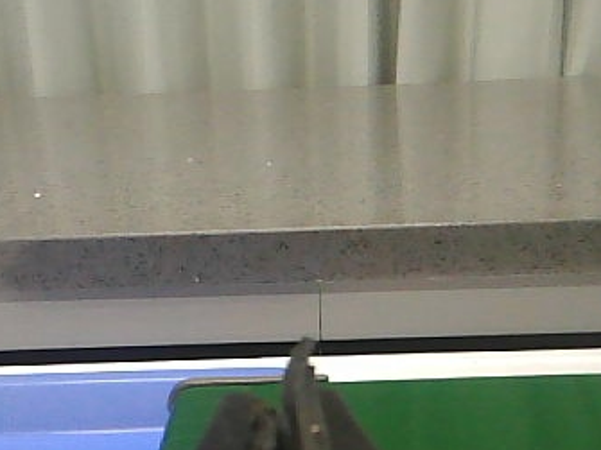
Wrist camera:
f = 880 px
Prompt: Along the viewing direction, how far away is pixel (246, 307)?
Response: 61.4 cm

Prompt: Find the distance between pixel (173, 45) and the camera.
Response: 121.4 cm

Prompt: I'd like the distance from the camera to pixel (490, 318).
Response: 61.8 cm

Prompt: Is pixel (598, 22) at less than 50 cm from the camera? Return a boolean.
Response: false

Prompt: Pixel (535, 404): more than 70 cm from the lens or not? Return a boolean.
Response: false

